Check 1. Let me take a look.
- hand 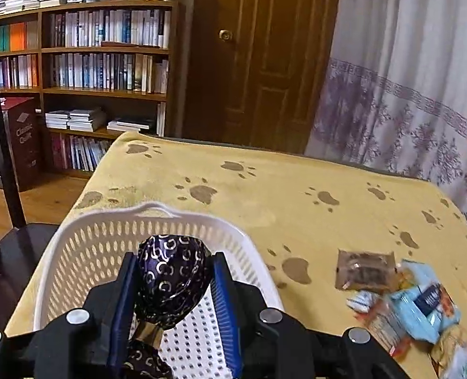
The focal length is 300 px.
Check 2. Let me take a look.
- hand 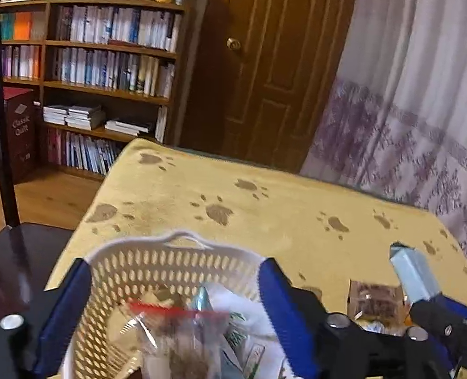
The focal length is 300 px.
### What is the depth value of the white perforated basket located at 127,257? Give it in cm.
~22.2 centimeters

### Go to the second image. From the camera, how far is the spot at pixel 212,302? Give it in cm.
~24.2 centimeters

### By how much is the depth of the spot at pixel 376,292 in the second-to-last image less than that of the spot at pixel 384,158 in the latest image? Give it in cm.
82.1 centimeters

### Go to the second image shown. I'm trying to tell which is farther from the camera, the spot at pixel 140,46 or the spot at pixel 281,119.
the spot at pixel 281,119

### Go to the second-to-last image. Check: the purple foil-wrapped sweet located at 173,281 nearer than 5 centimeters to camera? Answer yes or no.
no

